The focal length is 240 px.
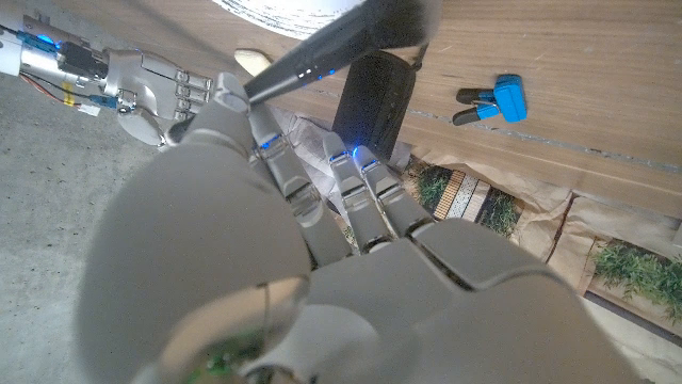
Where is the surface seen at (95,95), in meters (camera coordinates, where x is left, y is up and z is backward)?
(0.338, 0.132, -0.336)

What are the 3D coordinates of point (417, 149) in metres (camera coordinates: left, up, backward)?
(-0.217, 0.116, -0.636)

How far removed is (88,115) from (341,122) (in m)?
0.817

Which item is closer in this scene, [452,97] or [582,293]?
[452,97]

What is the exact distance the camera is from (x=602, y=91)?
0.625ft

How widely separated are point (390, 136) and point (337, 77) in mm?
155

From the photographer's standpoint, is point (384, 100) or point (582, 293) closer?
point (384, 100)

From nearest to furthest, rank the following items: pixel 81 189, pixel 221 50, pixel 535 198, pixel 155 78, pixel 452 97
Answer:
pixel 452 97 < pixel 155 78 < pixel 221 50 < pixel 535 198 < pixel 81 189

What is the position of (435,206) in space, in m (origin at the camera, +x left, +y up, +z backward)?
(-0.253, -0.021, -0.606)

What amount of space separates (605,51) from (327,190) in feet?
2.115

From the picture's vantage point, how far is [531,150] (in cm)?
36.9

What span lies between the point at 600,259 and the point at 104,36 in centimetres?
126.8

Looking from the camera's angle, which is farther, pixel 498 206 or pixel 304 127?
pixel 304 127

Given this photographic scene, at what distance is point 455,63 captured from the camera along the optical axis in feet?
0.732

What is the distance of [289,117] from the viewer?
32.08 inches

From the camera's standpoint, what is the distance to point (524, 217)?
531 millimetres

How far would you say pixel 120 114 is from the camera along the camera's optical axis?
35.7cm

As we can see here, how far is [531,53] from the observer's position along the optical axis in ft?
0.588

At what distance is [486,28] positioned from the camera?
171 millimetres

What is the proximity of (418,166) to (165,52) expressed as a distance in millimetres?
717

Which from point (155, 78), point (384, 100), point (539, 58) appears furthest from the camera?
point (155, 78)

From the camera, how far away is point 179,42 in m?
0.486

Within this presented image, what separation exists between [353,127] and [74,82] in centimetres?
37.1
